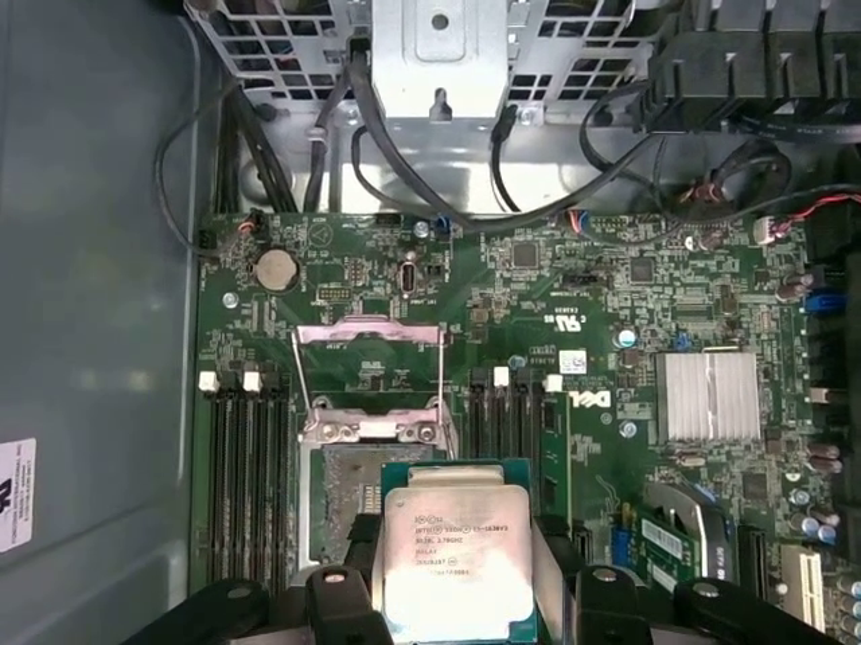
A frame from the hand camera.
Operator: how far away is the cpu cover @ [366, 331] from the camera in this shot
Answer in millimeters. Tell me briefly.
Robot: Roughly 220 mm.
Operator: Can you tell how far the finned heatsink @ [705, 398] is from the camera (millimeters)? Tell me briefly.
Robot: About 247 mm from the camera.
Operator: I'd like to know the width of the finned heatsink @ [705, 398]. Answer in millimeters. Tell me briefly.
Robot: Close to 45 mm.
